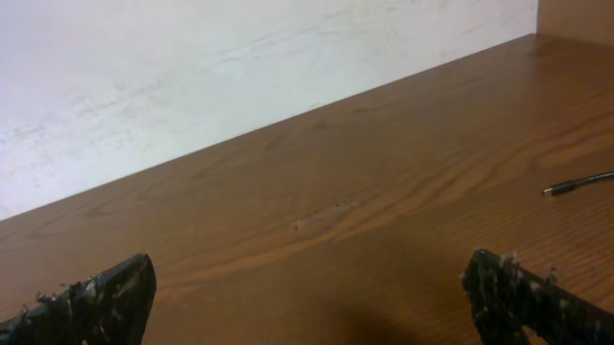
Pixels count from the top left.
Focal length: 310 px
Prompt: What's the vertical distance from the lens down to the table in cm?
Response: approx. 23.9 cm

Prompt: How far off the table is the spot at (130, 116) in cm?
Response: approx. 10.6 cm

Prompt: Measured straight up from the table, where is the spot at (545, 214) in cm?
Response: approx. 0.0 cm

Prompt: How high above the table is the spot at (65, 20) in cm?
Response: approx. 27.4 cm

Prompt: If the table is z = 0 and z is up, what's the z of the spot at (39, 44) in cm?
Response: approx. 25.7 cm

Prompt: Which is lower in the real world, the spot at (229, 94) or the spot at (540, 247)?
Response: the spot at (540, 247)

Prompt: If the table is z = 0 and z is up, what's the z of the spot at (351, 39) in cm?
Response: approx. 10.3 cm

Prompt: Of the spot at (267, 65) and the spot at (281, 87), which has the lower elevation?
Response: the spot at (281, 87)

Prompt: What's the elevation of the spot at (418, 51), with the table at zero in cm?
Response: approx. 4.1 cm

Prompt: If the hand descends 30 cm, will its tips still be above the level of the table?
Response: no

